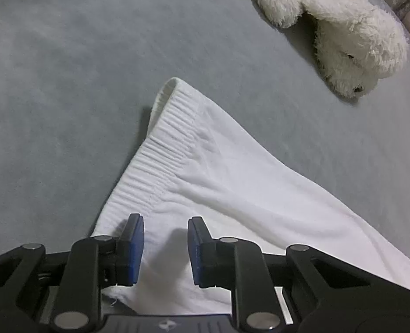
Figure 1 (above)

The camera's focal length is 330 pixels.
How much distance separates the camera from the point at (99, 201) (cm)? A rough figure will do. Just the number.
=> 16
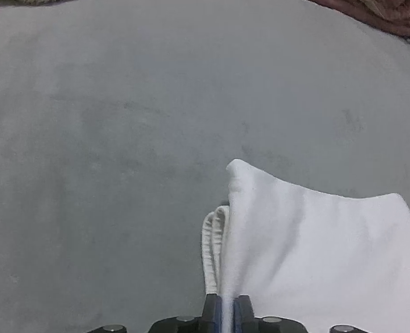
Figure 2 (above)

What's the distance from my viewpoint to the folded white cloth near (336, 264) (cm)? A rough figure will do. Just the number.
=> 18
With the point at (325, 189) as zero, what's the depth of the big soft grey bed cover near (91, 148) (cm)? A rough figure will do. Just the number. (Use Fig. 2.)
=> -4
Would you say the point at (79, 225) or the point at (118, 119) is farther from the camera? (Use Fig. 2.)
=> point at (118, 119)
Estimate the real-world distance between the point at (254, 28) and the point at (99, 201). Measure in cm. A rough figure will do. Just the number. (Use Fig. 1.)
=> 25
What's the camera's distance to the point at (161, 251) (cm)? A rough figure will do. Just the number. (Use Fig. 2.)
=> 18
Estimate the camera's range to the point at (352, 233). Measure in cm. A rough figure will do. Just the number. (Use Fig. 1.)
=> 29
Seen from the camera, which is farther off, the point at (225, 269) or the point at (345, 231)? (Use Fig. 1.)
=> point at (345, 231)
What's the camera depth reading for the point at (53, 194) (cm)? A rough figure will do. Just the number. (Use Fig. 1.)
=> 15
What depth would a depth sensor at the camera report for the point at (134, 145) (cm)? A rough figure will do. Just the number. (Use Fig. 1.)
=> 19
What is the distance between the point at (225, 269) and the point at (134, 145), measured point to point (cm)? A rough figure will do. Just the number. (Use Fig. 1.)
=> 11
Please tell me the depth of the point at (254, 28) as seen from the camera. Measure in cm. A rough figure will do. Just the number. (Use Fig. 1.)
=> 32
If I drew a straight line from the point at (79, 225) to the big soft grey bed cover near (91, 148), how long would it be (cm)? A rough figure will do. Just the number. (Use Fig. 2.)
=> 6
